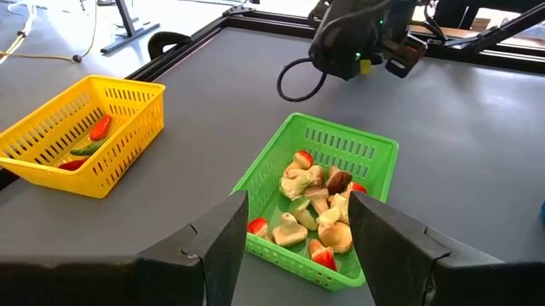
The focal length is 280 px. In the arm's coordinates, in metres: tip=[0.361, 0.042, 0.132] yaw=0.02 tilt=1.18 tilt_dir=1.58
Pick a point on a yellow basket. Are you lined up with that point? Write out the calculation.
Yellow basket: pixel (85, 132)
Going straight down, the gripper lands: below the picture
Offset right in the picture ≈ -0.254 m
Offset up in the picture ≈ 0.213 m
Picture right, in the arm's axes = (cos(yaw), sin(yaw)) = (cos(0.02), sin(0.02)) = (1.000, 0.020)
Picture up, in the arm's axes = (-sin(yaw), cos(yaw)) = (-0.020, 1.000)
Move = offset right × picture right + offset up × picture up = -0.254 × (1.000, 0.020) + 0.213 × (-0.020, 1.000) = (-0.258, 0.208) m
Target = tip + move = (0.361, 0.042) + (-0.258, 0.208) = (0.103, 0.250) m
Length of the move = √((-0.258)² + 0.208²) = 0.331 m
Lined up (within 0.02 m)? 0.331 ≥ 0.02, so no
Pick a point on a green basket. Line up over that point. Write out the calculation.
Green basket: pixel (374, 149)
Going straight down, the gripper lands: below the picture
Offset right in the picture ≈ 0.089 m
Offset up in the picture ≈ 0.138 m
Picture right, in the arm's axes = (cos(yaw), sin(yaw)) = (cos(0.02), sin(0.02)) = (1.000, 0.020)
Picture up, in the arm's axes = (-sin(yaw), cos(yaw)) = (-0.020, 1.000)
Move = offset right × picture right + offset up × picture up = 0.089 × (1.000, 0.020) + 0.138 × (-0.020, 1.000) = (0.086, 0.140) m
Target = tip + move = (0.361, 0.042) + (0.086, 0.140) = (0.447, 0.182) m
Length of the move = √(0.086² + 0.140²) = 0.164 m
Lined up before moving (within 0.02 m)? 0.164 ≥ 0.02, so no
